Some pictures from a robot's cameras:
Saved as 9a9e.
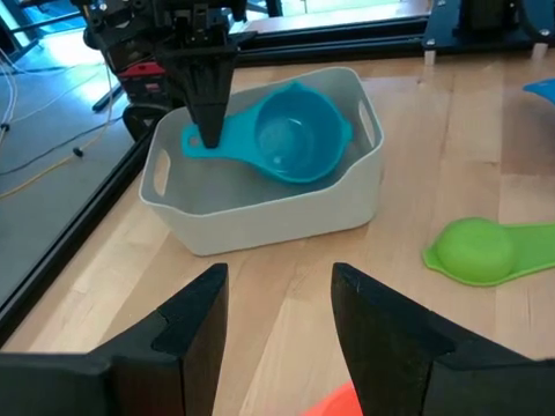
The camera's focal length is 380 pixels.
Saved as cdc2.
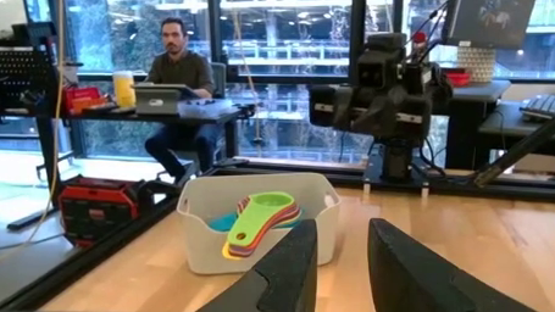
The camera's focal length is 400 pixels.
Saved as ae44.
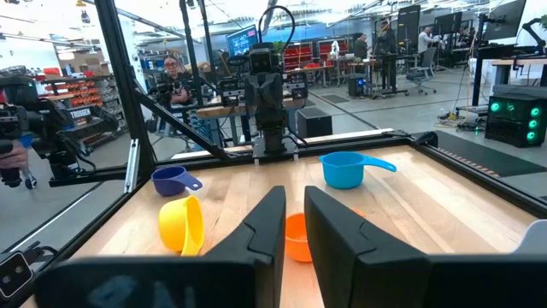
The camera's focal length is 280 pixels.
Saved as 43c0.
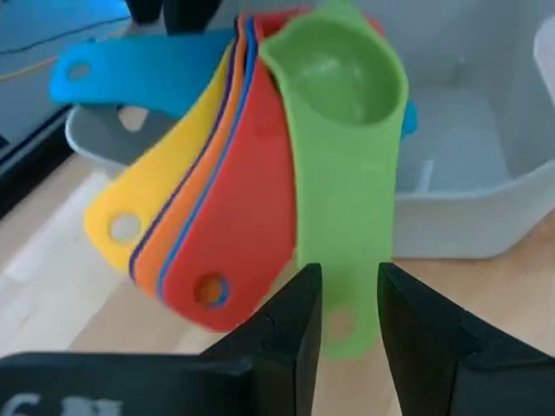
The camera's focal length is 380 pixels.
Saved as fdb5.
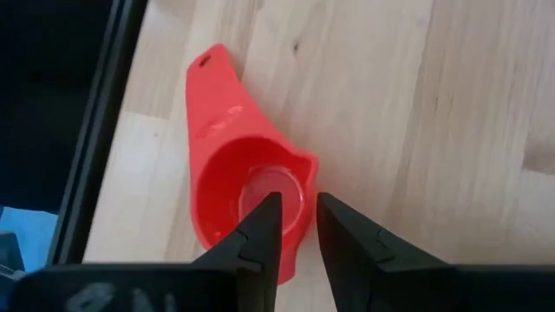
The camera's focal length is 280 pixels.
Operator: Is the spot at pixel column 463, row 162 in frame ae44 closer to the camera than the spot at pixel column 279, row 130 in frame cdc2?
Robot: yes
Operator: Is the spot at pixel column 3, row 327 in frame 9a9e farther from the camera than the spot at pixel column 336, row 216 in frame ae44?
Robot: yes
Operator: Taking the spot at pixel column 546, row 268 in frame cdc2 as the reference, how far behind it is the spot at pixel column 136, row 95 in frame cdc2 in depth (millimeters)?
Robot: 1828 millimetres
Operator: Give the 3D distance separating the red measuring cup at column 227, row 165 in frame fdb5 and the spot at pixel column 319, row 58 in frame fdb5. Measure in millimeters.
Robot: 77 millimetres
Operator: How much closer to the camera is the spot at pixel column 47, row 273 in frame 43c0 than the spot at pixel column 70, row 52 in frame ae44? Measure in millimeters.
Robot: 4284 millimetres
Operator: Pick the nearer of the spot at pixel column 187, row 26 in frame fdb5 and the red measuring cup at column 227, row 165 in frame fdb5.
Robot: the red measuring cup at column 227, row 165 in frame fdb5
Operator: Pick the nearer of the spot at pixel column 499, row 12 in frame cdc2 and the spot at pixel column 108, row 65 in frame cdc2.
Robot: the spot at pixel column 499, row 12 in frame cdc2
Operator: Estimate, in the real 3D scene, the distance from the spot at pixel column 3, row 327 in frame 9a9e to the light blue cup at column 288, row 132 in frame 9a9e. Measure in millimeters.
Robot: 326 millimetres
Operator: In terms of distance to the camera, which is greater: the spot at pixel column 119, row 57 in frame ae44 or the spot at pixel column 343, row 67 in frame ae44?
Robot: the spot at pixel column 343, row 67 in frame ae44
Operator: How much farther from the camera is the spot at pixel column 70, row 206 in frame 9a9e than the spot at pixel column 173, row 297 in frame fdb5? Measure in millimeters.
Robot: 1934 millimetres
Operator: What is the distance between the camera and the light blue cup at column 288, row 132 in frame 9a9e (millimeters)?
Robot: 347 millimetres
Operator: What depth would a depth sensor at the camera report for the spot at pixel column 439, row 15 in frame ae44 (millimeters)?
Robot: 5069 millimetres
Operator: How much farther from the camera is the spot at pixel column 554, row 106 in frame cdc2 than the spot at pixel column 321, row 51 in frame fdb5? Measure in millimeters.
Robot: 966 millimetres
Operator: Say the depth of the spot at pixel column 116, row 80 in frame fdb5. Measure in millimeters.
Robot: 204 millimetres
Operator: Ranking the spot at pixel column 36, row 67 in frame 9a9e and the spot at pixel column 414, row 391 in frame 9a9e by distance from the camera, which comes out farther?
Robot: the spot at pixel column 36, row 67 in frame 9a9e
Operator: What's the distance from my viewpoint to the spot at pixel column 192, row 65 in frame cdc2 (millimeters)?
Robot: 2604 millimetres
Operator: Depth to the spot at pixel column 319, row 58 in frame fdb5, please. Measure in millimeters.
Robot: 153 millimetres
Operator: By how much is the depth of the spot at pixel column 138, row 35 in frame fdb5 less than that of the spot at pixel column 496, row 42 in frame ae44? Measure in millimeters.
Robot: 3354 millimetres
